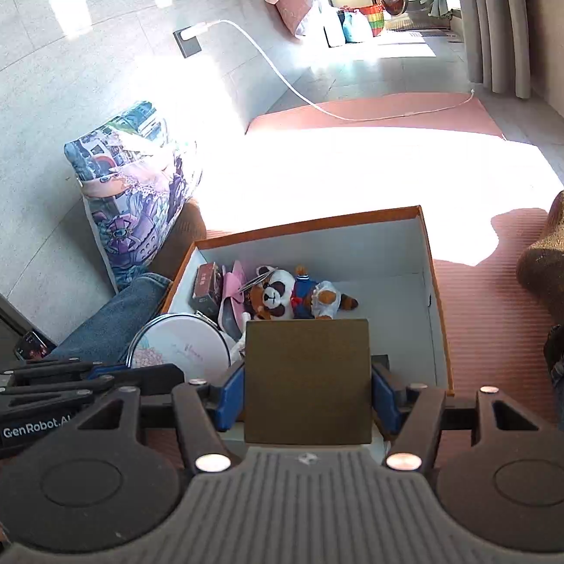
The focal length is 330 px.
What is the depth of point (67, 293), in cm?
44.6
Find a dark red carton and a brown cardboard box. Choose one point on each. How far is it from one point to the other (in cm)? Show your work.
Dark red carton: at (207, 284), depth ≈ 40.1 cm
Brown cardboard box: at (309, 378), depth ≈ 12.1 cm
Offset across the image ≈ 13.9 cm
Depth offset = 40.1 - 12.1 = 28.0 cm
Total distance = sqrt(offset across the image^2 + depth offset^2) = sqrt(13.9^2 + 28.0^2) = 31.3 cm
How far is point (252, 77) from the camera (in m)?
0.892
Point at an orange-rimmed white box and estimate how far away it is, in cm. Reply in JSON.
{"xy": [439, 304], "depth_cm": 26.8}
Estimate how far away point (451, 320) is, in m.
0.372
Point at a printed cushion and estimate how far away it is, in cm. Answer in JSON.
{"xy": [133, 174], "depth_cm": 38.5}
